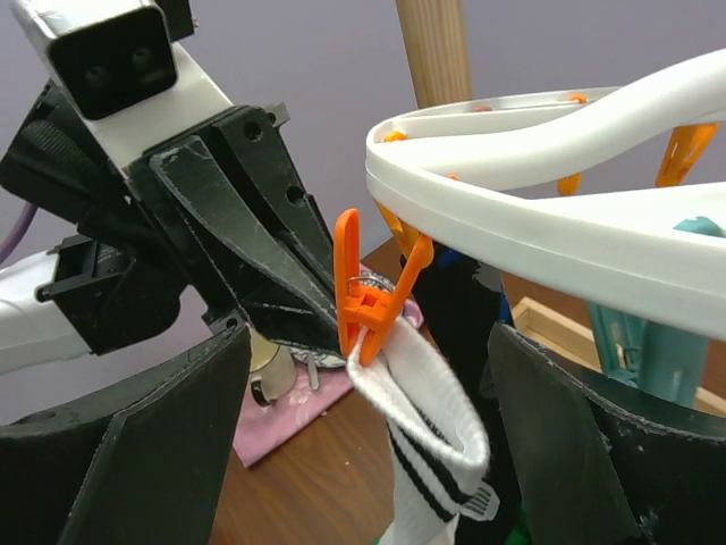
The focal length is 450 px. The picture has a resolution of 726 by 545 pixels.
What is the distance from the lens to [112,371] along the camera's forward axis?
704mm

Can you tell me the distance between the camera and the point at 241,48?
0.613 metres

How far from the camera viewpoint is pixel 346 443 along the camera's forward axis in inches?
24.24

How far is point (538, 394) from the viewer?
10.5 cm

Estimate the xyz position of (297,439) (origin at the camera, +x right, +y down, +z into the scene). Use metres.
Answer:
(-0.106, 0.229, 0.636)

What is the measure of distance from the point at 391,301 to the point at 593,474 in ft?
0.272

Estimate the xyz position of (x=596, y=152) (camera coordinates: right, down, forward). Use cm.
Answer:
(8.2, -4.6, 16.2)

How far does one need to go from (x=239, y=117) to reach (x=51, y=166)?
3.99 inches

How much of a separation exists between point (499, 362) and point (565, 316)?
61.0cm

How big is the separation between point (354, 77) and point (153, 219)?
63.2 centimetres

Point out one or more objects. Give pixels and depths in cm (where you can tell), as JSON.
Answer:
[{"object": "white black-striped sock", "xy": [425, 420]}, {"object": "orange plastic peg", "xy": [369, 301], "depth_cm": 15.3}, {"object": "white plastic ring hanger", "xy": [511, 217]}]

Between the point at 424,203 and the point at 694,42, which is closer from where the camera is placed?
the point at 424,203

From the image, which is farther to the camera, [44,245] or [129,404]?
[44,245]

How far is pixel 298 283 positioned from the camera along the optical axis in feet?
0.600

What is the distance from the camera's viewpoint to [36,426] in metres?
0.065

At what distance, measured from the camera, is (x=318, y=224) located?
19.5cm

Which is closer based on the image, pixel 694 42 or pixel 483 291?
pixel 483 291

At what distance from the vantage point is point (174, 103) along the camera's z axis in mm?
191
